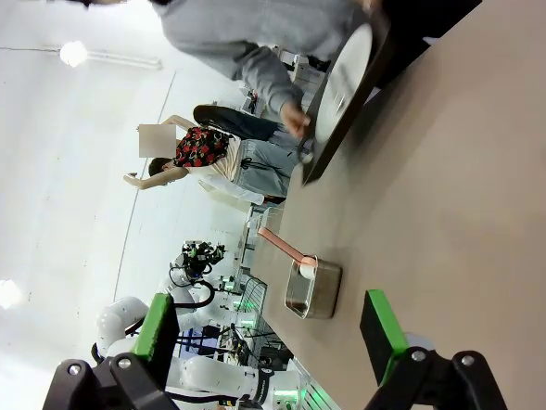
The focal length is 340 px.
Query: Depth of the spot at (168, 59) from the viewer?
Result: Approx. 413 centimetres
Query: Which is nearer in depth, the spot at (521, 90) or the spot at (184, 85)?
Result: The spot at (521, 90)
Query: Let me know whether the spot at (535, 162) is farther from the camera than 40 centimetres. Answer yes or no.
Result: No
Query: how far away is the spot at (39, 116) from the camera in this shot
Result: Approx. 371 centimetres
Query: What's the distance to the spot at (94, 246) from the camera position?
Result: Approx. 391 centimetres
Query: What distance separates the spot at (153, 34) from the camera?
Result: Approx. 363 centimetres
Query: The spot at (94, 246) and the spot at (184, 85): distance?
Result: Approx. 250 centimetres
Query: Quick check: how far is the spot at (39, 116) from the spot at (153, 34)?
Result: Approx. 194 centimetres
